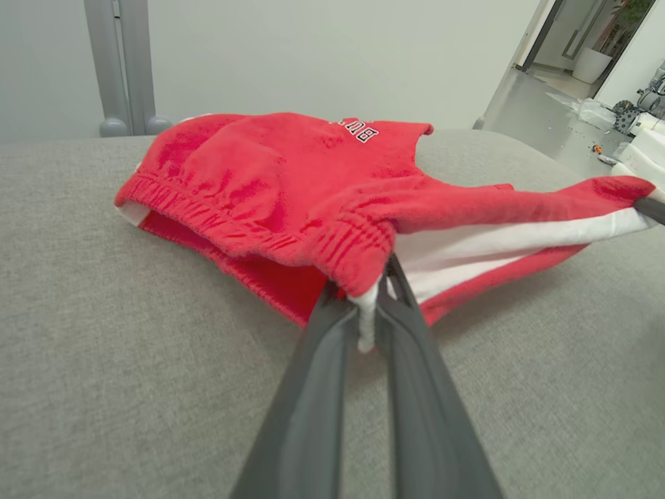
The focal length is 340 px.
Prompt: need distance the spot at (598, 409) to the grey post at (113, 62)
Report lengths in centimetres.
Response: 68.0

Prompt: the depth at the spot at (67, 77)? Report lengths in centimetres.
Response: 48.0

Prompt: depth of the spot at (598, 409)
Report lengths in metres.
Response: 0.189

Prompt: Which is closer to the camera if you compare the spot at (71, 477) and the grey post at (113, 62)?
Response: spot at (71, 477)

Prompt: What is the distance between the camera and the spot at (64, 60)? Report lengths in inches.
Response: 18.3

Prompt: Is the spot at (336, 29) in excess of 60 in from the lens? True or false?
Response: False.

